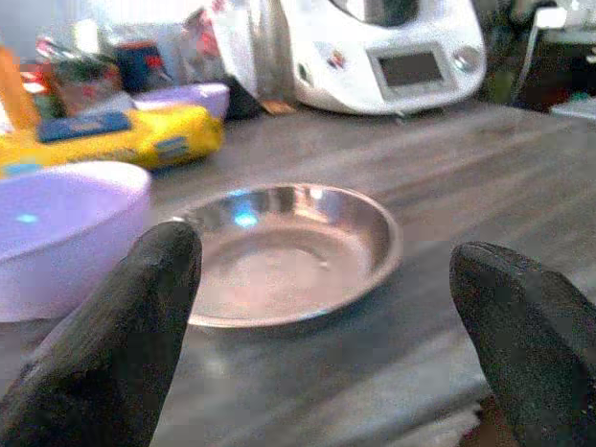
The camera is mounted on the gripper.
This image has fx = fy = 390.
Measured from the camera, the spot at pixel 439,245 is 262 millimeters away.
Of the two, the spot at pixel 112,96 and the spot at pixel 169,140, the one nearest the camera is the spot at pixel 169,140.
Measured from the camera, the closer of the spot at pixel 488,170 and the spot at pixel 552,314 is the spot at pixel 552,314.
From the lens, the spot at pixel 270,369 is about 184 millimeters away.
